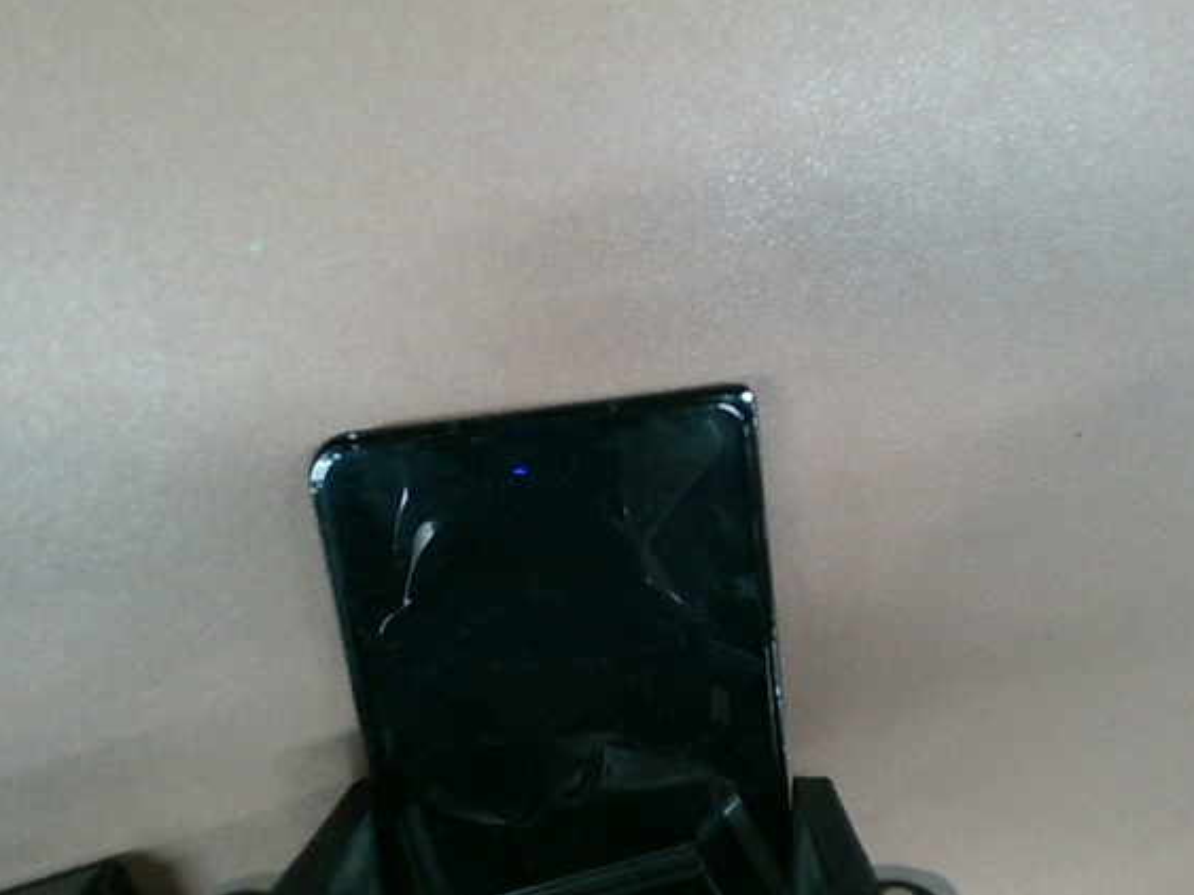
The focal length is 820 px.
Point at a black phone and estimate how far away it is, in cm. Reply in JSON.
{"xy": [552, 588], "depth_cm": 13.0}
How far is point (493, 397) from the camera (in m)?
0.14
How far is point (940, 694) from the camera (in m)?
0.16
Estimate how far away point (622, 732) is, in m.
0.14
